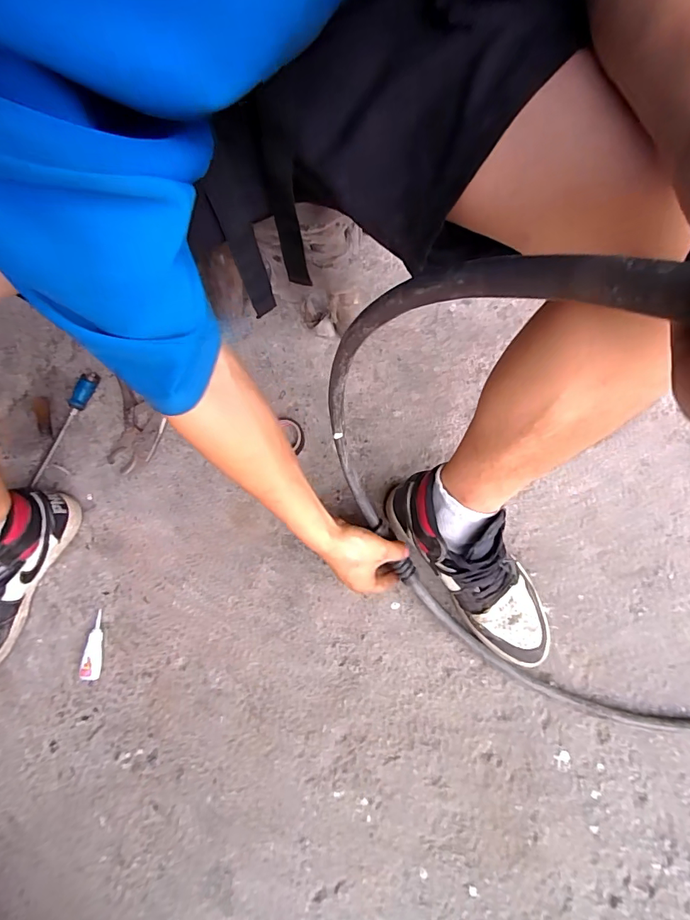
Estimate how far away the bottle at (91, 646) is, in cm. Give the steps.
Edges: (101, 608), (84, 681)
True span ≈ 10.0 cm
Apparent span = √((101 - 84)² + (681 - 608)²) = 75 px
Focal length ≈ 430 px
Depth = focal length × true span / apparent span = 430 × 10.0 / 75 = 57.3 cm
